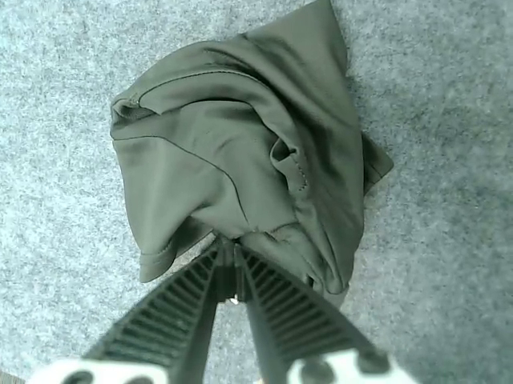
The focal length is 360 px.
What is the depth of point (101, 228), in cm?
26.9
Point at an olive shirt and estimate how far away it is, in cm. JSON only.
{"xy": [241, 144], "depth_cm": 20.4}
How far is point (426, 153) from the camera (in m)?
0.24
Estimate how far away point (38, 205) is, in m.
0.27
